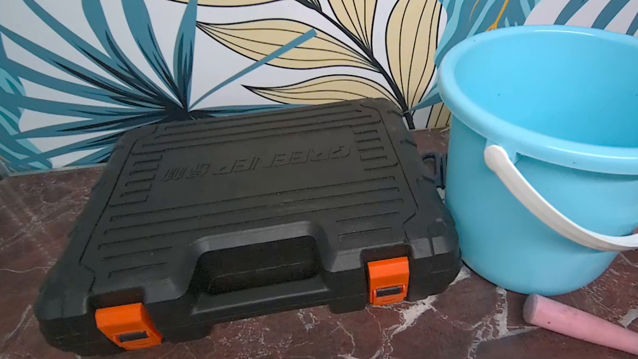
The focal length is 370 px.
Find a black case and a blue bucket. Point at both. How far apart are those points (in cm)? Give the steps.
Black case: pixel (239, 215), depth ~ 35.4 cm
Blue bucket: pixel (590, 114), depth ~ 38.6 cm
Offset across the image ~ 37.1 cm
Depth offset = 38.6 - 35.4 = 3.2 cm
Distance = sqrt(offset across the image**2 + depth offset**2) = sqrt(37.1**2 + 3.2**2) = 37.2 cm
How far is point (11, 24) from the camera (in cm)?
46.3
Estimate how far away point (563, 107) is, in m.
0.40
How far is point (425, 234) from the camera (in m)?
0.33
